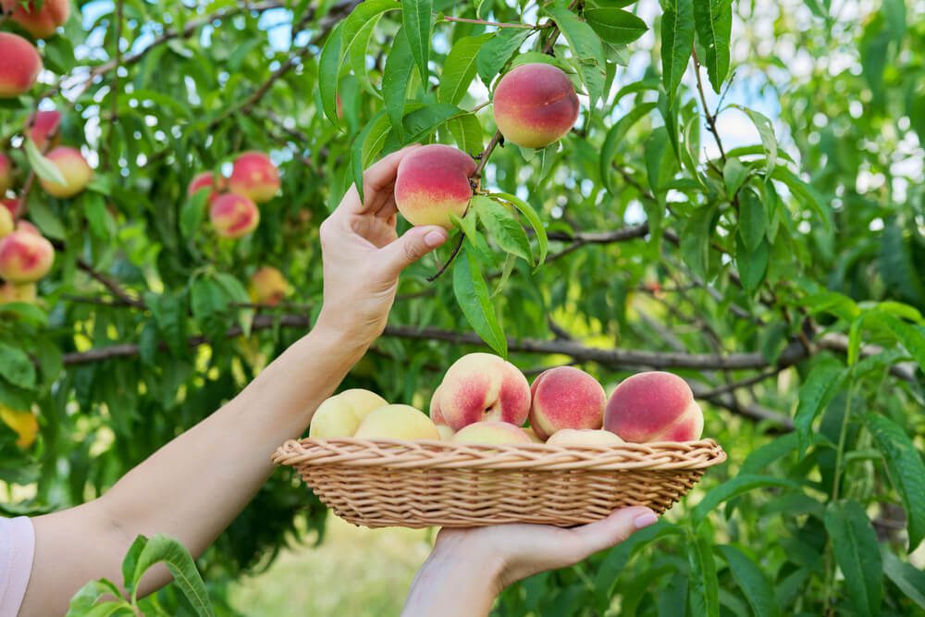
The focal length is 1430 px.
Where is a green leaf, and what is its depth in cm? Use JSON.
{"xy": [477, 302], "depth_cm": 105.2}
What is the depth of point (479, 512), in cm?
106.5
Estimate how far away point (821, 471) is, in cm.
148.3
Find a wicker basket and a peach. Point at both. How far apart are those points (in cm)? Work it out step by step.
Wicker basket: pixel (491, 478), depth ≈ 104.0 cm
Peach: pixel (654, 409), depth ≈ 112.4 cm
Difference across the image ≈ 13.7 cm
Depth difference = 112.4 - 104.0 = 8.4 cm
Distance = sqrt(difference across the image^2 + depth difference^2) = sqrt(13.7^2 + 8.4^2) = 16.1 cm
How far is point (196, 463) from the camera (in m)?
1.32
